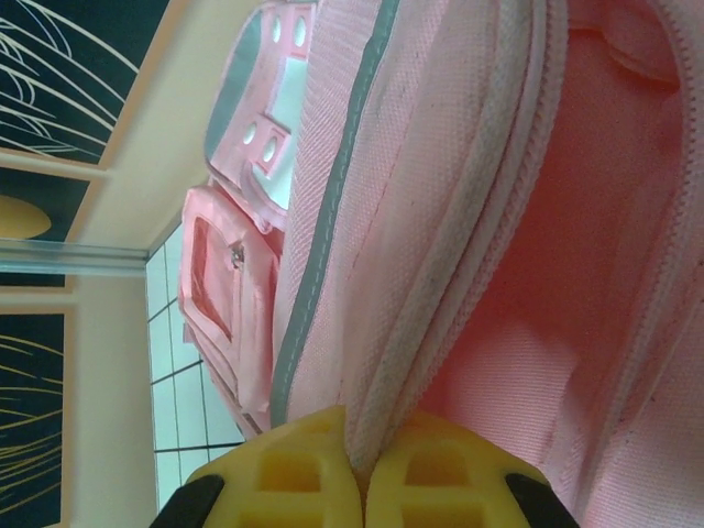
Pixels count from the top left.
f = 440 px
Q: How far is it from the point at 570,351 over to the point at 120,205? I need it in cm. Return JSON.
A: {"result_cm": 62.9}
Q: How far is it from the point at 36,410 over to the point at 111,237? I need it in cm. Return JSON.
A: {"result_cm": 27.9}
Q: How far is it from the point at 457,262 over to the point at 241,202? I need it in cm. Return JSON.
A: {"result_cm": 21.7}
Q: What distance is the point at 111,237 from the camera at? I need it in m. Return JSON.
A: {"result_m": 0.698}
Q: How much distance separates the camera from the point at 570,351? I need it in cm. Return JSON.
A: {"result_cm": 13.4}
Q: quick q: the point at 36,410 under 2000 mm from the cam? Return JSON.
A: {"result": true}
